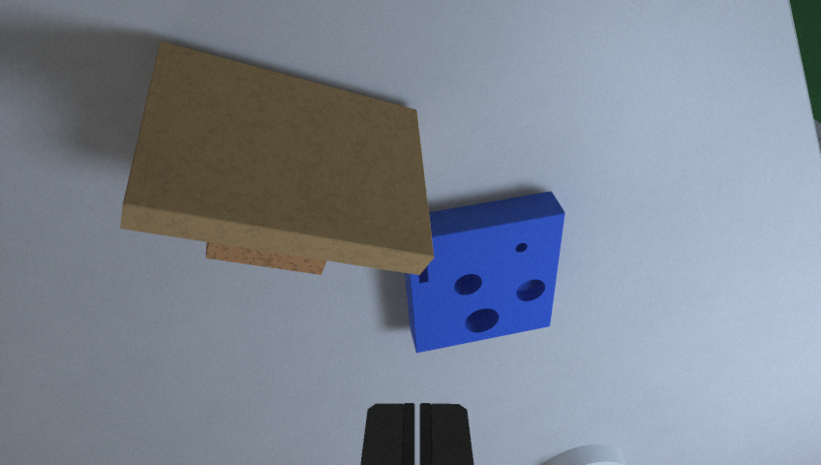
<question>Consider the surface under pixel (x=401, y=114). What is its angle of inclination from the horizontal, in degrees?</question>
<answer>73</answer>
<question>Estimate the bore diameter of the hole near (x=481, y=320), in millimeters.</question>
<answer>21</answer>
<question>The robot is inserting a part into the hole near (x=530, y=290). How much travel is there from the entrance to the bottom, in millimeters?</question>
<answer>8</answer>
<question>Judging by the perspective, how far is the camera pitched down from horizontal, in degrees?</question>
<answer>49</answer>
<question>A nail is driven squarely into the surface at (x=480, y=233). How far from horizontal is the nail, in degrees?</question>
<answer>89</answer>
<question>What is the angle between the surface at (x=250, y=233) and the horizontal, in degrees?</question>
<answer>17</answer>
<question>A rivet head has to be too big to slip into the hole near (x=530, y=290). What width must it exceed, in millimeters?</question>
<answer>18</answer>
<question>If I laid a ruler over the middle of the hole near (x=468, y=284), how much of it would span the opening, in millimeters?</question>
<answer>17</answer>
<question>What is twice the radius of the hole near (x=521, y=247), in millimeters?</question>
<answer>7</answer>
